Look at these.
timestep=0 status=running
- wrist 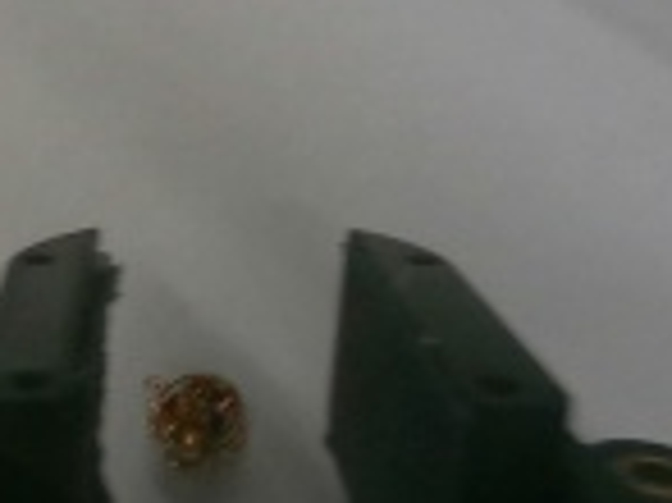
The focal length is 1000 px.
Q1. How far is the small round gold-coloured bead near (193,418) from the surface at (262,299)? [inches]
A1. 0.9

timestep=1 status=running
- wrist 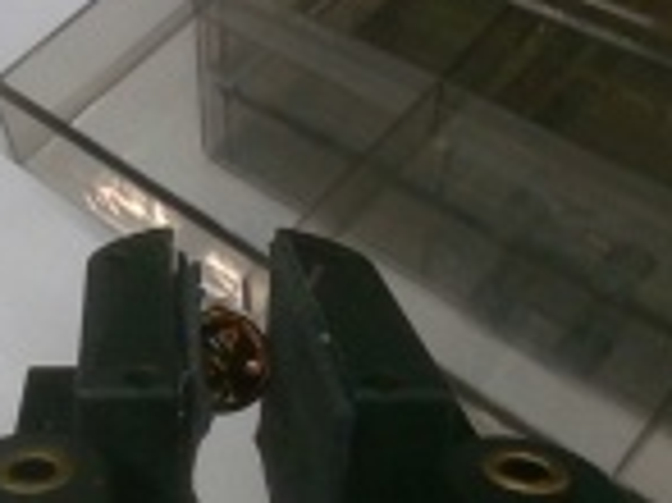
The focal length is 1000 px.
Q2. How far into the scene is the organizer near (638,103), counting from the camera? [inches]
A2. 8.7

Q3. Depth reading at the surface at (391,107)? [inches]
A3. 9.7

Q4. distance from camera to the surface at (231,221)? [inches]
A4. 12.3

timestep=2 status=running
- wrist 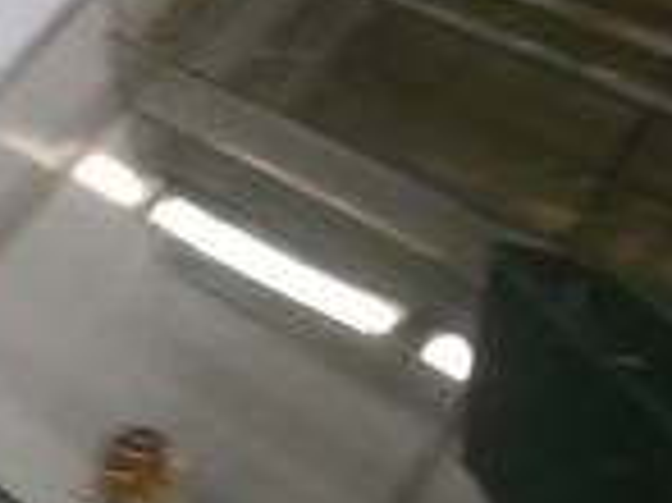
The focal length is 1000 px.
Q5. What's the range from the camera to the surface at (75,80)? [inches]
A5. 10.3

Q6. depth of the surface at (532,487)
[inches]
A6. 3.6

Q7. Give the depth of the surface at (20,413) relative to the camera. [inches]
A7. 8.3

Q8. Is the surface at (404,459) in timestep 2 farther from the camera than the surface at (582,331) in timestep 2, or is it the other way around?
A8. surface at (404,459) in timestep 2

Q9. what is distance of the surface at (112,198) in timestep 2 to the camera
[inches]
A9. 9.5

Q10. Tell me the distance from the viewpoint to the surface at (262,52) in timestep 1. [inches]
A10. 10.4

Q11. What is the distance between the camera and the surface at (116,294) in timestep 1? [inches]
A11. 3.6

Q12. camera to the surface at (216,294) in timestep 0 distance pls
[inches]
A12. 5.4

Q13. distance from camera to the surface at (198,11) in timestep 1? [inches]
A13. 10.4

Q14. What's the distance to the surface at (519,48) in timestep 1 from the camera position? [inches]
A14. 9.2

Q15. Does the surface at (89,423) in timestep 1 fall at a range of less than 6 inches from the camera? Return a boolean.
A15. True

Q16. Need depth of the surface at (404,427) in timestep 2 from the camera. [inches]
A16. 8.4

